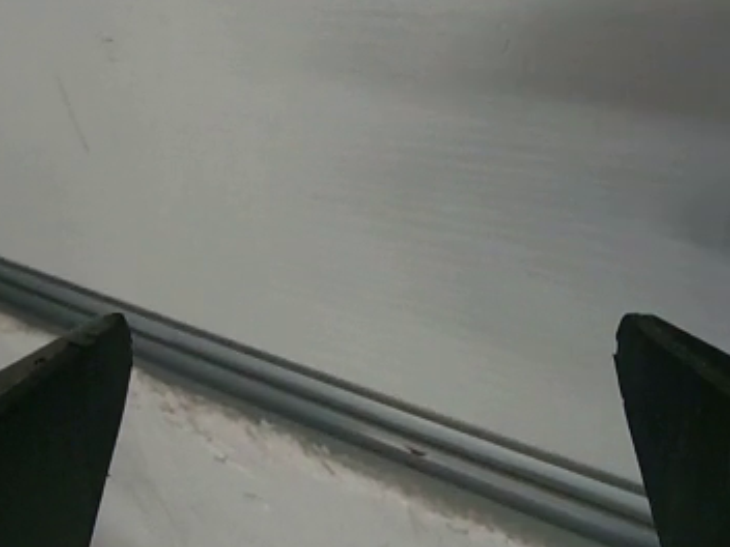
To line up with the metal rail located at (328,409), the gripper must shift left.
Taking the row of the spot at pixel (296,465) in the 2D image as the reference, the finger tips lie above it.
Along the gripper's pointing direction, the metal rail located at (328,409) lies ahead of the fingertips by 0.06 m.
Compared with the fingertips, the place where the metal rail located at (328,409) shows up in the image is lower.
